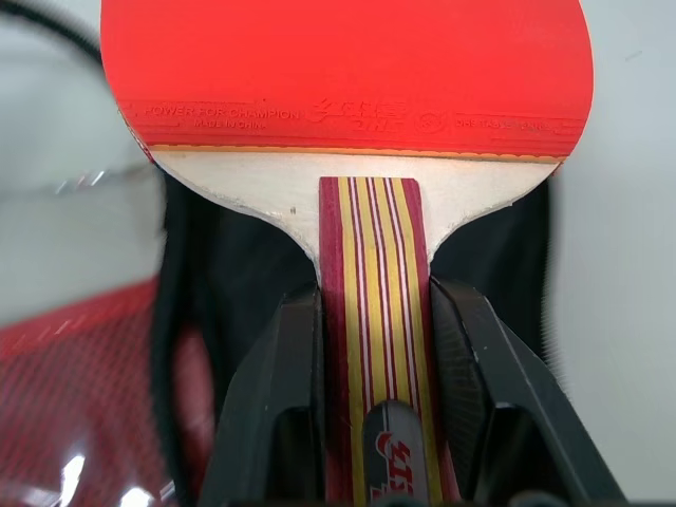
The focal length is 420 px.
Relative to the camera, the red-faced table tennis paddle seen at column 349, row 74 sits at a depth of 107 millimeters.
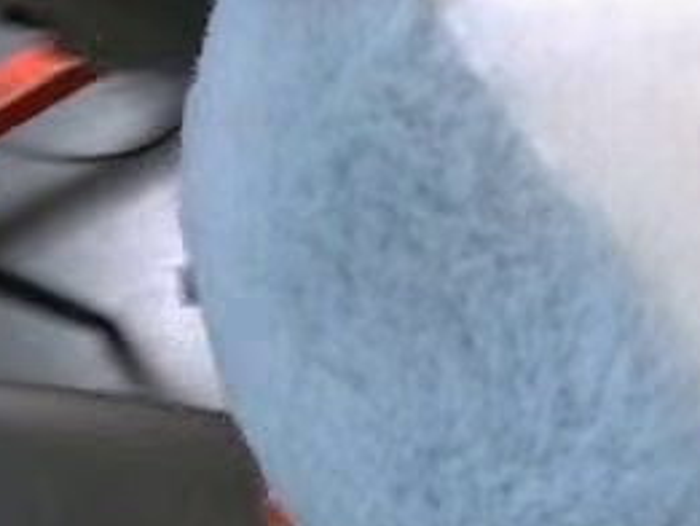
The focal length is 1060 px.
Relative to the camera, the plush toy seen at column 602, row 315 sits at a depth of 54 millimeters.
